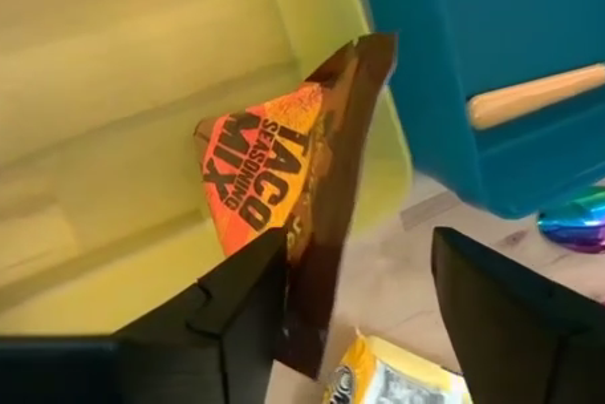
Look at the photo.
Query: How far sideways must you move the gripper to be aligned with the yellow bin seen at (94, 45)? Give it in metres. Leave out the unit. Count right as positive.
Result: -0.106
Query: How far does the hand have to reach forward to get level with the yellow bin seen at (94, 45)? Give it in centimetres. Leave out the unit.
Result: 8.8
